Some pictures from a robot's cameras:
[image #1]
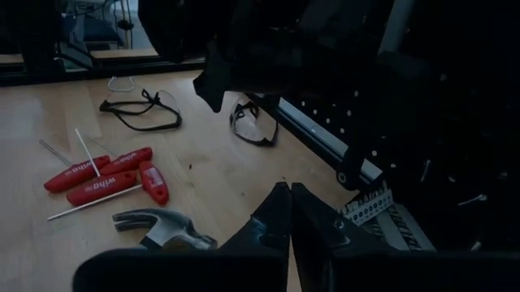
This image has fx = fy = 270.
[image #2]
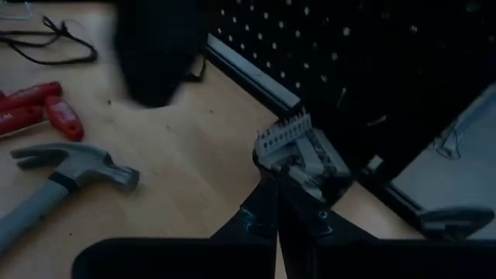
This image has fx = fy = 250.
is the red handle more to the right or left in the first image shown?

left

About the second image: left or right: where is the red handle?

left

